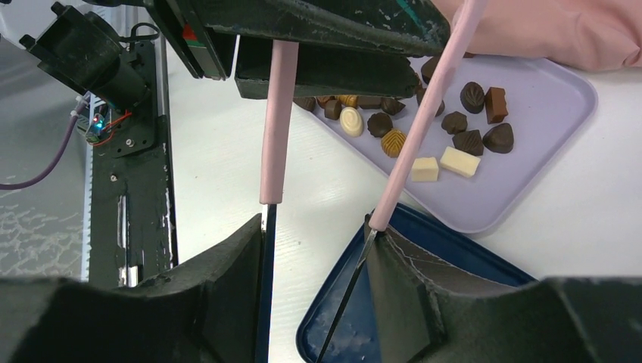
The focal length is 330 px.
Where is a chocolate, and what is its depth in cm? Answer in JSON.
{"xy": [498, 140], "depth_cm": 34.0}
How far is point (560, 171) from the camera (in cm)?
33.3
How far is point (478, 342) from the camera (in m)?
0.05
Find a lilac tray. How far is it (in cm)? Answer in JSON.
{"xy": [551, 96], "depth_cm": 35.9}
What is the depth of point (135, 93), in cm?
45.6
